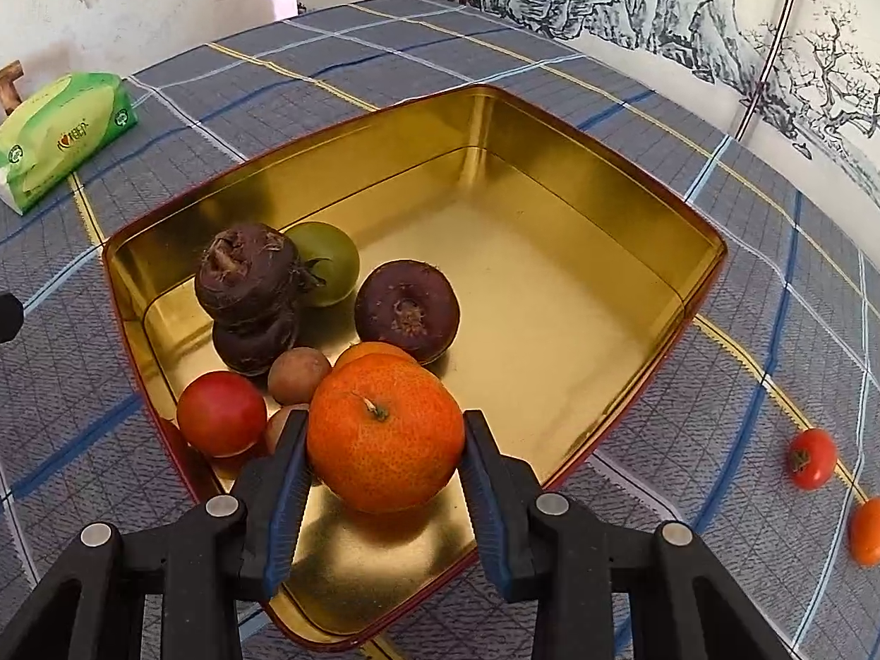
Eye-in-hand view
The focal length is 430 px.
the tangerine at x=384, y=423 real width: 4 centimetres.
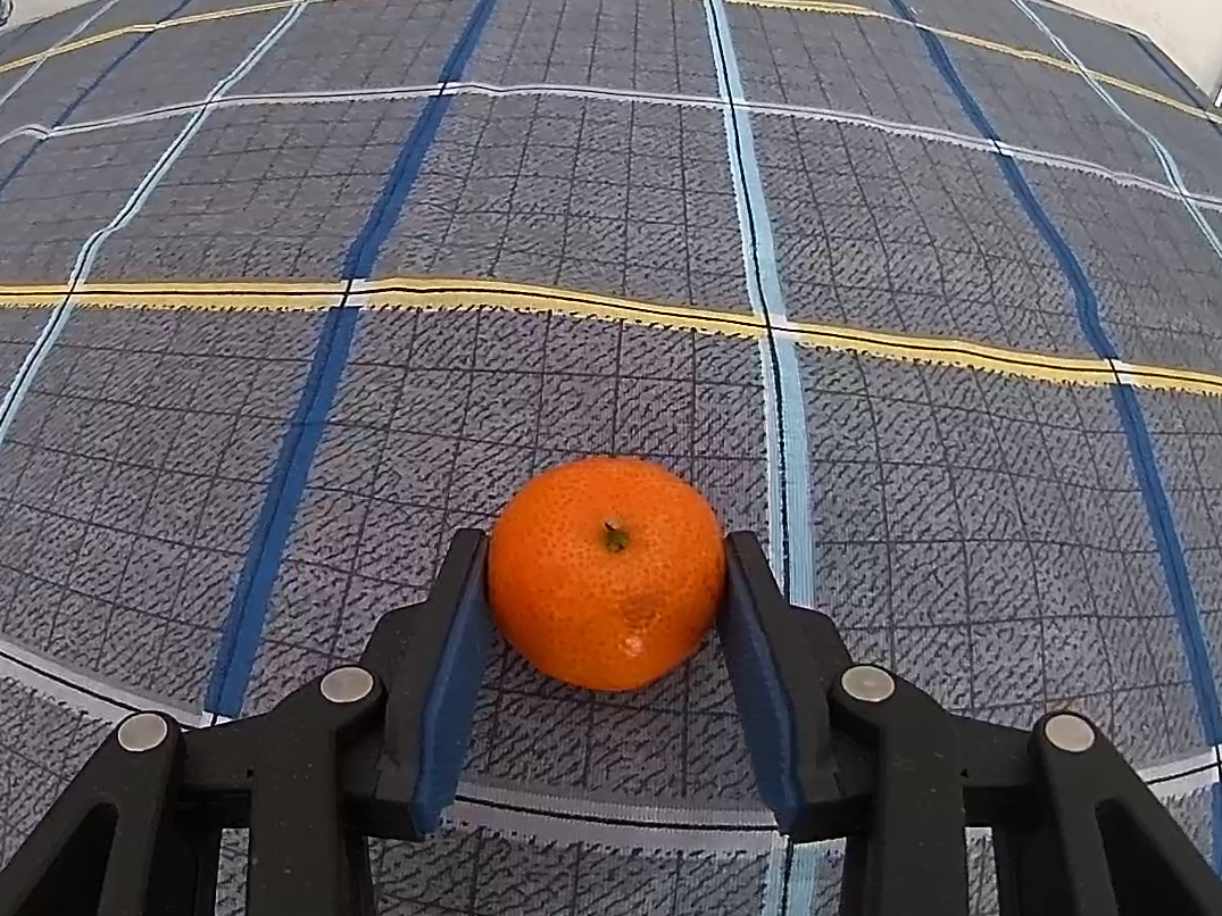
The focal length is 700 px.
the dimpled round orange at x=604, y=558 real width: 4 centimetres.
